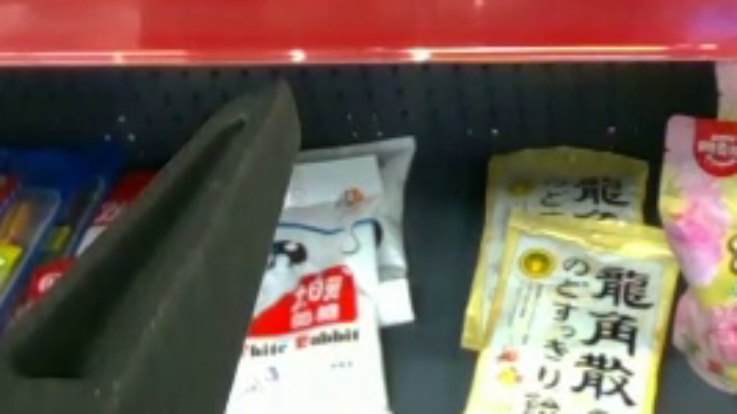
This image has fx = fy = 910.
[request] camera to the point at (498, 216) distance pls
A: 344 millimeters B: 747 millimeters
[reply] B: 747 millimeters
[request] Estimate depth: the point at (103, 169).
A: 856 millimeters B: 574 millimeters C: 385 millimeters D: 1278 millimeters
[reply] A: 856 millimeters
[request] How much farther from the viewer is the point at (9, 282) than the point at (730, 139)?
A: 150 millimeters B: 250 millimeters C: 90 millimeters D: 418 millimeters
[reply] B: 250 millimeters
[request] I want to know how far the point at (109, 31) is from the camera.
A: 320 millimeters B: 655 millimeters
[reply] A: 320 millimeters
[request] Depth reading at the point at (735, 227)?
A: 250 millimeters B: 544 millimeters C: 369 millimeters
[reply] B: 544 millimeters
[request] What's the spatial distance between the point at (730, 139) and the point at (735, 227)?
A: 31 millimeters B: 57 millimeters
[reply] B: 57 millimeters
